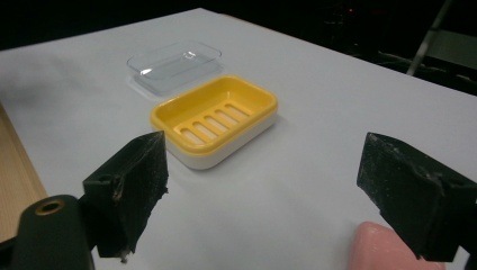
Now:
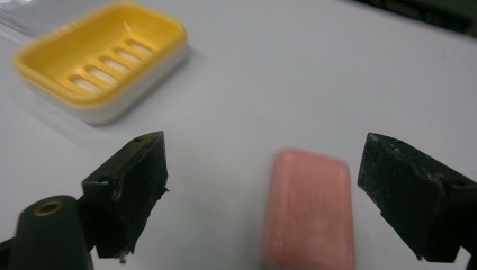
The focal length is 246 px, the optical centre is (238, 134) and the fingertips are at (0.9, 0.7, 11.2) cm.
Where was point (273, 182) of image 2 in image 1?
[354, 254]
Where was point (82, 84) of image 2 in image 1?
[189, 136]
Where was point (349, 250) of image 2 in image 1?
out of view
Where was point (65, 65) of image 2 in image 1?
[180, 120]
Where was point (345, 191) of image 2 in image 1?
out of view
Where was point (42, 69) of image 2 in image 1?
[165, 120]
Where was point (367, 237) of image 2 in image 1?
out of view
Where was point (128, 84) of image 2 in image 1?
[226, 141]
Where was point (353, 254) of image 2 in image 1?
out of view
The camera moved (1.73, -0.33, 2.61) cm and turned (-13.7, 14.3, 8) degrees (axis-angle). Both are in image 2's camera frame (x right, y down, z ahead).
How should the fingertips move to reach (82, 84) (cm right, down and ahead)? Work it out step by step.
Match in image 1: (189, 136)
Lens distortion: small
Without the rotation = (189, 136) rotated by (13.7, -14.3, -8) degrees = (115, 86)
Shift in x = 115 - 82 = 33 px
Pixels from centre = 115 - 238 = -123 px
Depth = (focal length * move right - pixels from centre * move ahead) / shift = (246 * 1.73 - (-123) * 2.61) / 33 = (425.58 - (-321.03)) / 33 = 746.61 / 33 = 22.6 cm
Right of the camera ~ -14.5 cm
Down from the camera ~ -4.6 cm
Offset = (right, down, depth) - fingertips = (-14.5, -4.6, 22.6) - (0.9, 0.7, 11.2) = (-15.4, -5.3, 11.4) cm
Would closing now pinch that exact spot? no
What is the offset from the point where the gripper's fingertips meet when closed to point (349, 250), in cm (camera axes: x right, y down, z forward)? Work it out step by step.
Match in image 1: out of view, so can't triangulate
Depth ~ 13.9 cm
Right of the camera = (x - centre x) * depth / focal length = (349 - 238) * 13.9 / 246 = 6.3 cm
Down from the camera = (y - centre y) * depth / focal length = (250 - 134) * 13.9 / 246 = 6.6 cm
Offset = (right, down, depth) - fingertips = (6.3, 6.6, 13.9) - (0.9, 0.7, 11.2) = (5.4, 5.9, 2.7) cm
Would closing now pinch that exact spot? no
